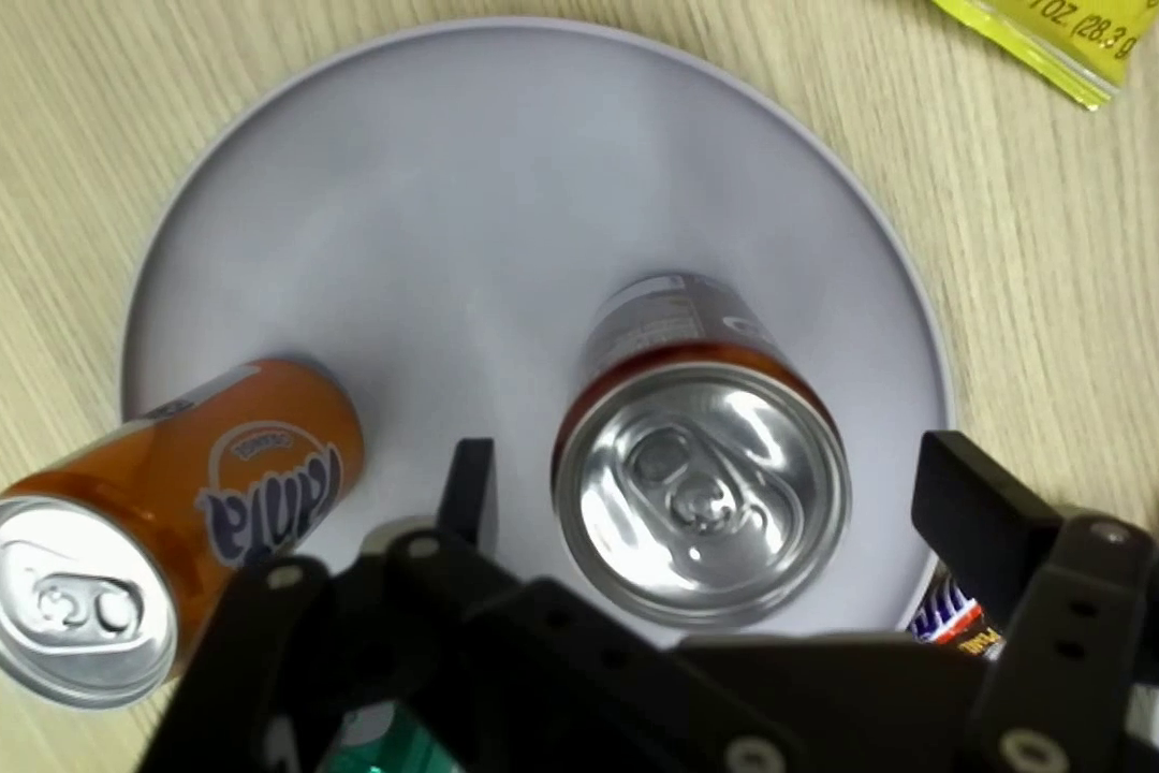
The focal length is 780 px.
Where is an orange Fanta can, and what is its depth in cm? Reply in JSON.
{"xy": [219, 473], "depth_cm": 19.2}
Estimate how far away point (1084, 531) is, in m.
0.111
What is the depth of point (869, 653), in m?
0.091
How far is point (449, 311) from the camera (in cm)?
24.8
